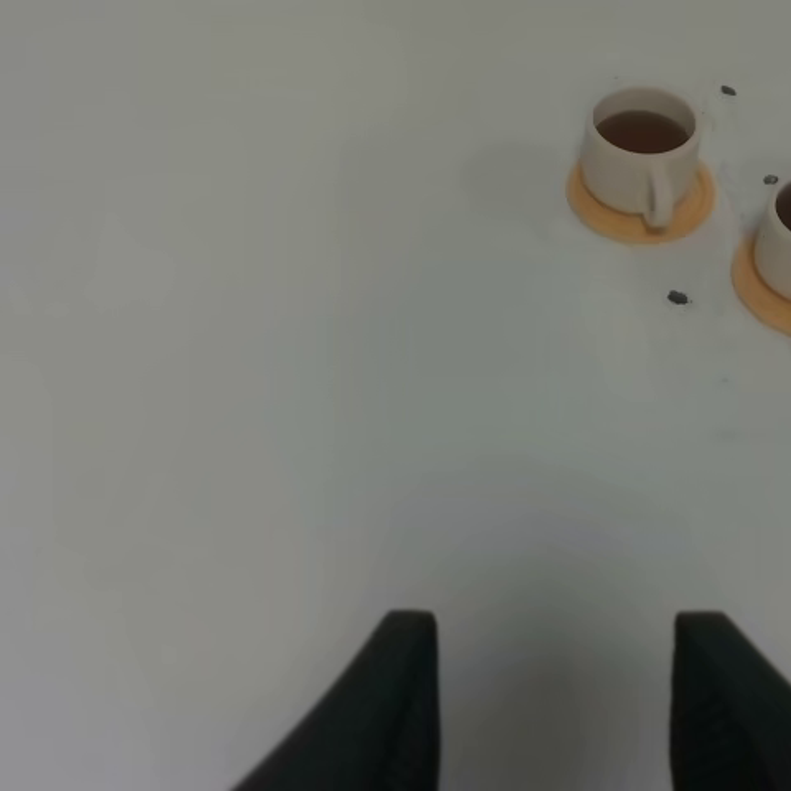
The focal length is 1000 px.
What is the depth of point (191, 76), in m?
0.608
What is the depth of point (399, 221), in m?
0.531
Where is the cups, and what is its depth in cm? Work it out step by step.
Pixel: (643, 147)
Opposite edges: (611, 207), (670, 93)
Span in pixels = sqrt((670 - 611)^2 + (207 - 93)^2) = 128 px
Actual span ≈ 6.5 cm
Distance = focal length * actual span / span in pixels = 1000 * 6.5 / 128 = 50.8 cm
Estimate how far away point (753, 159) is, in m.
0.558
